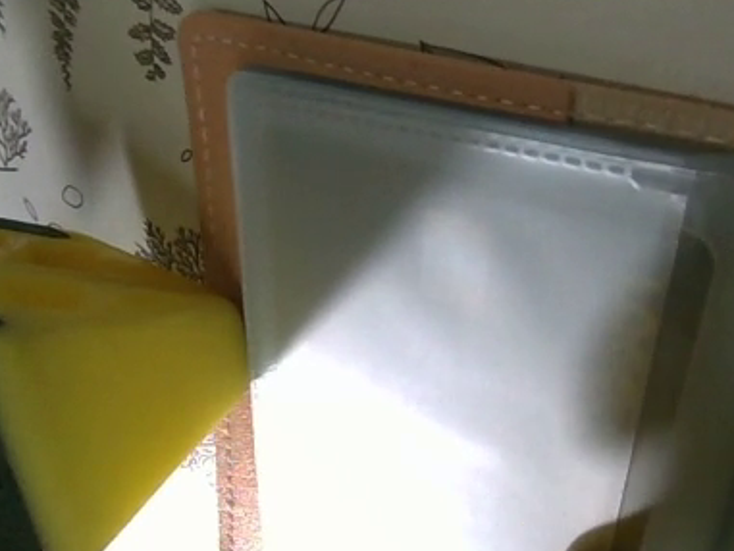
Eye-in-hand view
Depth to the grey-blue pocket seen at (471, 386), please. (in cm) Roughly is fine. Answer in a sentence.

Along the camera's viewing axis, the grey-blue pocket seen at (471, 386) is 9cm out.

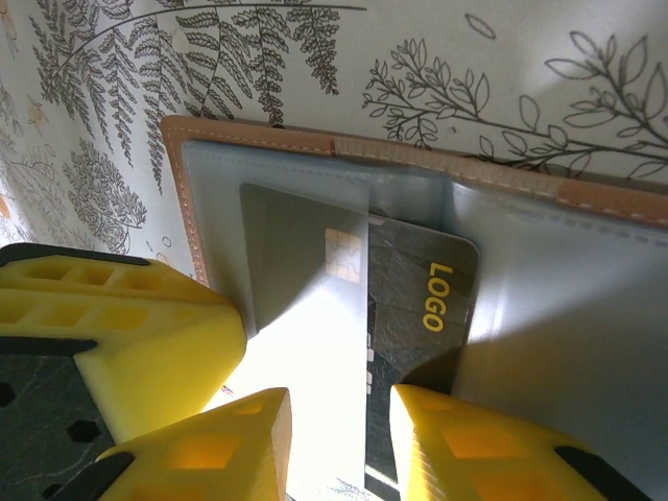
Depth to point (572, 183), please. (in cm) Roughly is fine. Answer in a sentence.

Along the camera's viewing axis, point (572, 183) is 6cm out.

